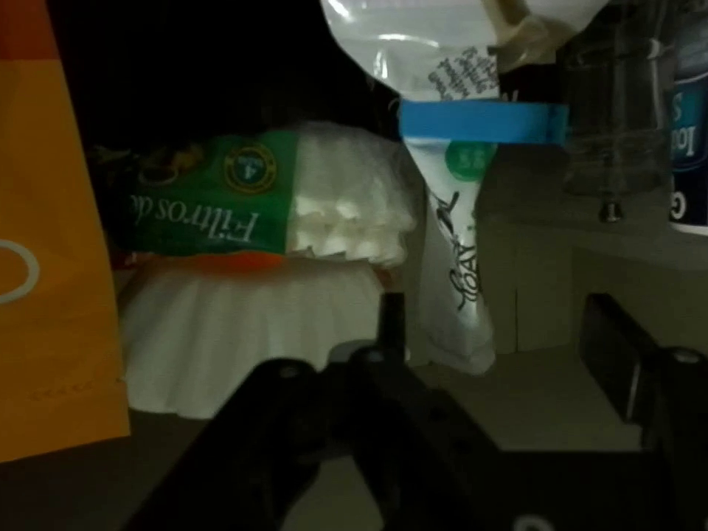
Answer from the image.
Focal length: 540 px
Determine whether point (599, 89) or the blue clip near (482, 122) is closer to the camera.

blue clip near (482, 122)

Determine whether point (377, 229) or point (484, 434) is closer to the camera.

point (484, 434)

Determine whether point (225, 168) or point (607, 245) is closer to the camera.

point (225, 168)

